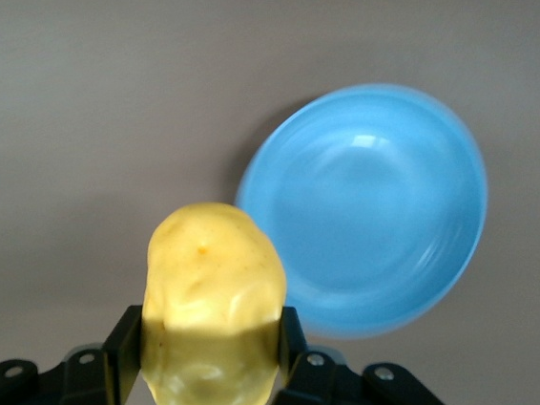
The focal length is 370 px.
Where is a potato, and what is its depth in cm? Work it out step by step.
Location: (215, 291)
Edges: (143, 306), (279, 318)
Size in pixels = √((279 - 143)² + (318 - 306)²) = 137 px
Physical size ≈ 5.3 cm
Distance = focal length · physical size / size in pixels = 370 · 5.3 / 137 = 14.3 cm
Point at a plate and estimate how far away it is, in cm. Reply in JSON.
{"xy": [365, 191], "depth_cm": 30.5}
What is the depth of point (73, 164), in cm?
29.0
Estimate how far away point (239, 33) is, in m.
0.28
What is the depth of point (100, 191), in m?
0.29
